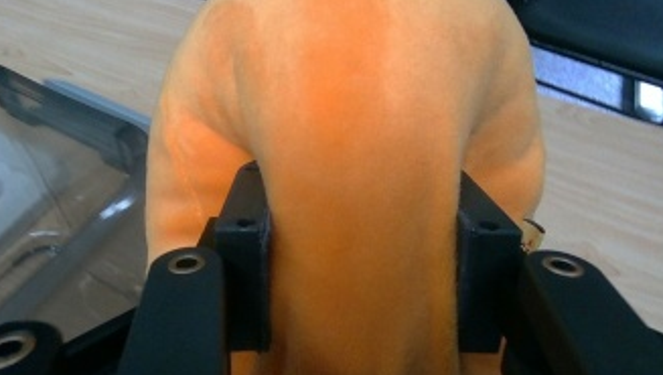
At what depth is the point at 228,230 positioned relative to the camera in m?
0.074

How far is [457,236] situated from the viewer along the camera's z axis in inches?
3.23

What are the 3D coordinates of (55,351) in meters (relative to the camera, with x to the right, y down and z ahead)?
(-0.036, 0.021, 0.055)

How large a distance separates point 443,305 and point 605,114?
43.4 centimetres

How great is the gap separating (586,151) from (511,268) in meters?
0.372

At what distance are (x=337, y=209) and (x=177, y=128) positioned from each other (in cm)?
4.1

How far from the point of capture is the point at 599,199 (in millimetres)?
359

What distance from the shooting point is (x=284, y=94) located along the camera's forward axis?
3.04 inches

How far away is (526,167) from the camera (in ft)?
0.400

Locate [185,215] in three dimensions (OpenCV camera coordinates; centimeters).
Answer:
(-3.4, 0.7, 10.0)

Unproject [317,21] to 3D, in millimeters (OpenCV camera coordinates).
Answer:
(-3, -30, 79)

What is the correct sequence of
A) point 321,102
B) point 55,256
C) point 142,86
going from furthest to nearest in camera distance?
point 142,86 > point 55,256 > point 321,102

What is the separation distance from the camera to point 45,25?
48.3 centimetres

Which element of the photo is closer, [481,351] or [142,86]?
[481,351]

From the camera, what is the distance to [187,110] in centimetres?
9.2

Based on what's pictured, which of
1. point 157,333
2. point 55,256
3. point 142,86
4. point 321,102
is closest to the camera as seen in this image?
point 157,333

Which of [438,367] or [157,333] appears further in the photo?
[438,367]

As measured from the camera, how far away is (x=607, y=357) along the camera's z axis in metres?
0.055

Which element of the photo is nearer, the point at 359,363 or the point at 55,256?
the point at 359,363

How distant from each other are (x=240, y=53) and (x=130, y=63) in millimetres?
421

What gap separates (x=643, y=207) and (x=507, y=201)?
11.99 inches

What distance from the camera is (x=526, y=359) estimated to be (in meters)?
0.073

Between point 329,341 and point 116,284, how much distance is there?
24.8cm
